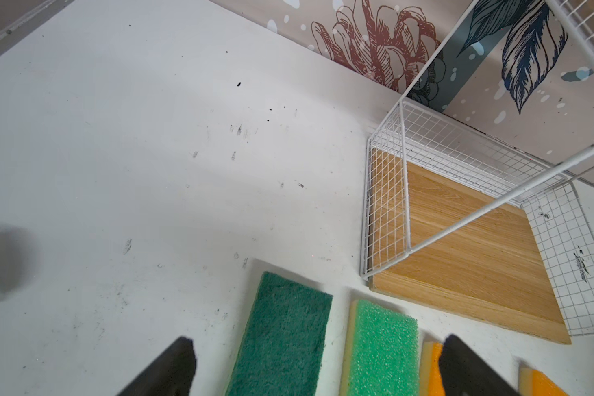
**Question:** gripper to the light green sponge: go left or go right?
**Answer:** right

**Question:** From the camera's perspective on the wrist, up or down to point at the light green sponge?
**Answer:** down

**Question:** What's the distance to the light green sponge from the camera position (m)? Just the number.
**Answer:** 0.243

